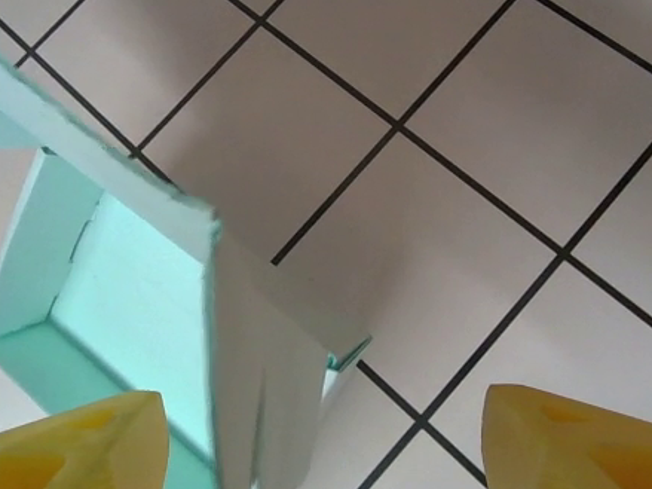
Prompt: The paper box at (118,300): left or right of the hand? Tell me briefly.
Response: Relative to the end effector, the paper box at (118,300) falls on the left.

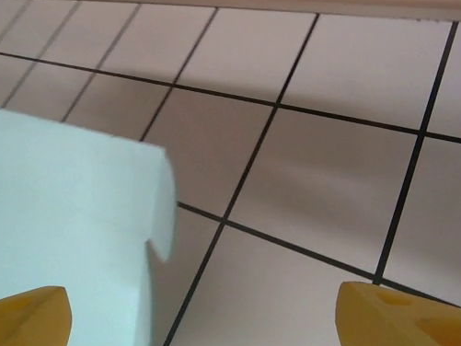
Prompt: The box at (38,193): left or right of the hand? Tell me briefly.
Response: Relative to the end effector, the box at (38,193) falls on the left.

